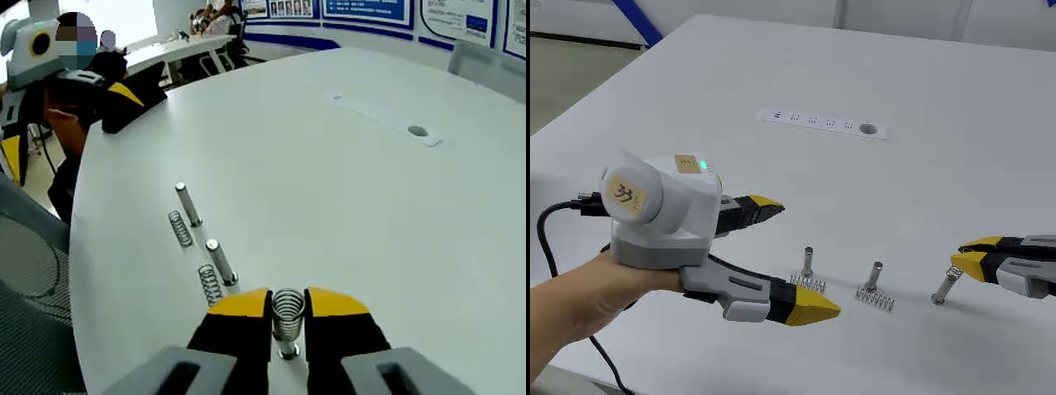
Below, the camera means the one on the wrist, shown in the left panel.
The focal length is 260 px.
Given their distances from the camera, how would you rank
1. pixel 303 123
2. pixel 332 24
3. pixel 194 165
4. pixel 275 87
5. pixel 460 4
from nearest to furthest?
pixel 194 165 → pixel 303 123 → pixel 275 87 → pixel 460 4 → pixel 332 24

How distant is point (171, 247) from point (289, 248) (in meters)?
0.133

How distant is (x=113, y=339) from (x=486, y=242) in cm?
40.9

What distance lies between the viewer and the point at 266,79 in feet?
2.310

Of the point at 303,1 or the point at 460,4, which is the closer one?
the point at 460,4

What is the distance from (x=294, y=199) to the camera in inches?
12.13

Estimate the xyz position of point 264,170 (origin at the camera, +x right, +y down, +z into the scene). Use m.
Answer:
(0.002, -0.038, 0.361)

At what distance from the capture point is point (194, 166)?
0.392 metres

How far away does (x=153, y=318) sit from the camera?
211 mm

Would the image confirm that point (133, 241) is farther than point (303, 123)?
No

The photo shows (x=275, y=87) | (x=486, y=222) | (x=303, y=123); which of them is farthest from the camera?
(x=275, y=87)

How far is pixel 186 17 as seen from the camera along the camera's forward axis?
3477mm

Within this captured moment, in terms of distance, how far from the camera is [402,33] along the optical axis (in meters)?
1.639

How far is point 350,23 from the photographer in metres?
2.045

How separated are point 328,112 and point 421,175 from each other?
241 millimetres

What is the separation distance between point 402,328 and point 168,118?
23.95 inches

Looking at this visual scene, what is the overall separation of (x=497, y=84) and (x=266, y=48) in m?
3.728

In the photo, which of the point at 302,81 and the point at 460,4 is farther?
the point at 460,4

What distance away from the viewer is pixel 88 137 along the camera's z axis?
1.936 feet

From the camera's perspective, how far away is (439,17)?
1.242 m

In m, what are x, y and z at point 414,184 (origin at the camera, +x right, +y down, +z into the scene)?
(0.199, -0.013, 0.292)

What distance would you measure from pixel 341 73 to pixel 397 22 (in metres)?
1.740

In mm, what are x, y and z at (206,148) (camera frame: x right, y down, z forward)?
(-100, -83, 431)
